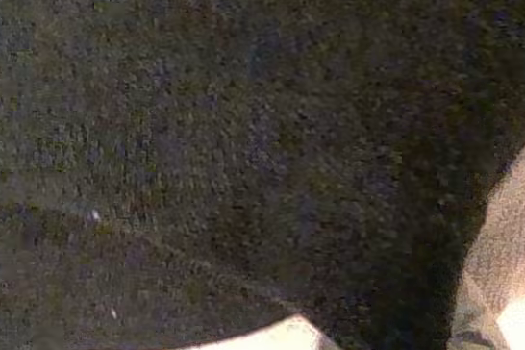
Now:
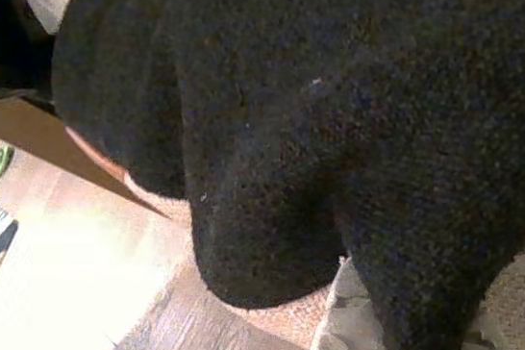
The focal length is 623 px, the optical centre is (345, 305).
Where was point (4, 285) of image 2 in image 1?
out of view
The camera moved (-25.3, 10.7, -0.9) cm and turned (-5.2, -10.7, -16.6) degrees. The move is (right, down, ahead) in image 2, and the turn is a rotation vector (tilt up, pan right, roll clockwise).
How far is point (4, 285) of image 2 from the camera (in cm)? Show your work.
Match in image 1: out of view, so can't triangulate
Estimated depth ≈ 218.7 cm
